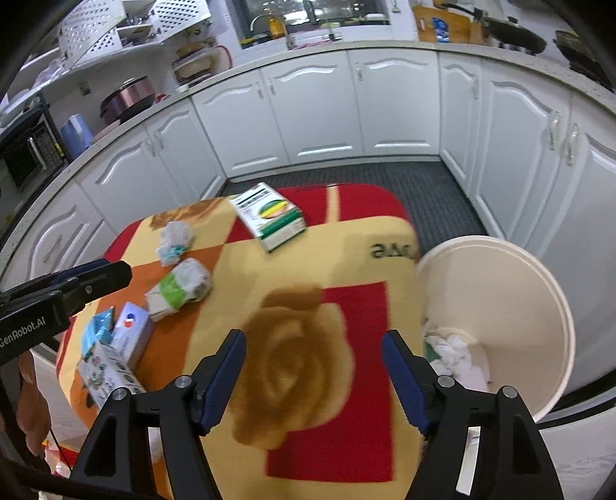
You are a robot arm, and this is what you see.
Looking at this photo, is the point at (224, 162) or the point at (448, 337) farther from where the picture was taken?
the point at (224, 162)

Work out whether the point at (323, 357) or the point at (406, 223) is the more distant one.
the point at (406, 223)

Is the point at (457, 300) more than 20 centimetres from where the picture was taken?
yes

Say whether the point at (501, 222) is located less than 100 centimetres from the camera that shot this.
yes

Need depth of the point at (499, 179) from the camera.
58.1 centimetres

